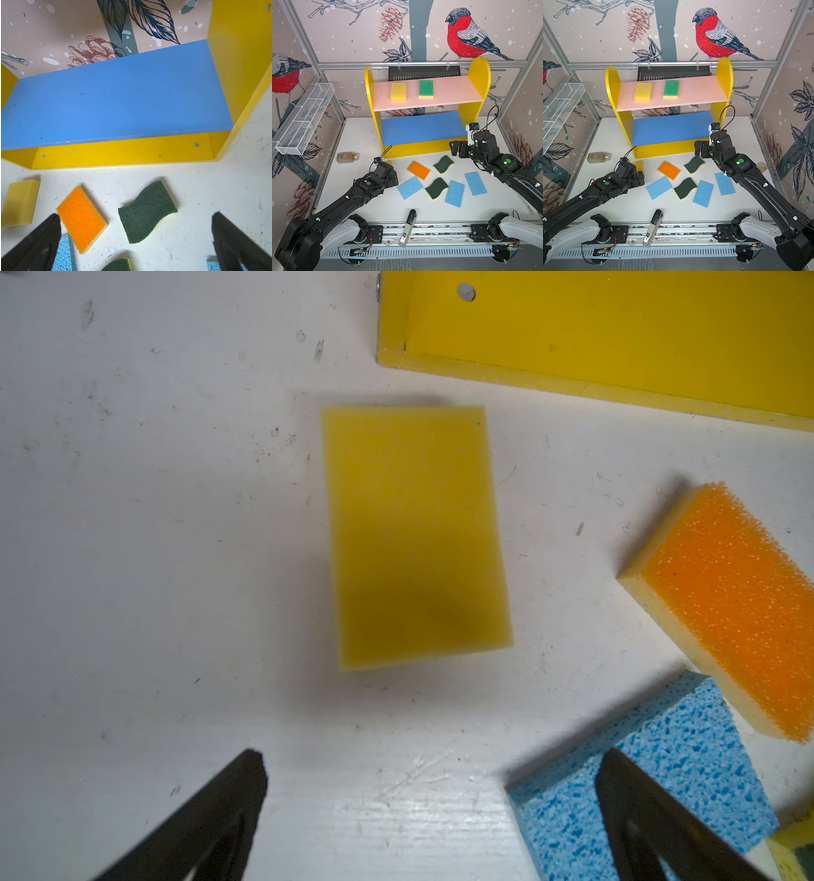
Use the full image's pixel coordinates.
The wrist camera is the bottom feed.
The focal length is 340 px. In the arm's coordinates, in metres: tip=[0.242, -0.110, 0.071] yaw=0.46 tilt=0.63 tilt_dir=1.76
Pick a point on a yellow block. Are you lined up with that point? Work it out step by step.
Yellow block: pixel (416, 536)
Where the gripper would land, going straight down: (397, 709)
Offset right in the image ≈ 0.004 m
Offset up in the image ≈ 0.068 m
Image right, in the arm's axes = (cos(yaw), sin(yaw)) = (cos(0.46), sin(0.46)) = (0.896, 0.444)
Image up, in the arm's axes = (-sin(yaw), cos(yaw)) = (-0.444, 0.896)
Move = offset right × image right + offset up × image up = 0.004 × (0.896, 0.444) + 0.068 × (-0.444, 0.896) = (-0.027, 0.063) m
Goal = tip + move = (0.242, -0.110) + (-0.027, 0.063) = (0.215, -0.047) m
Length of the move = √((-0.027)² + 0.063²) = 0.069 m
Lined up (within 0.02 m)? 0.069 ≥ 0.02, so no
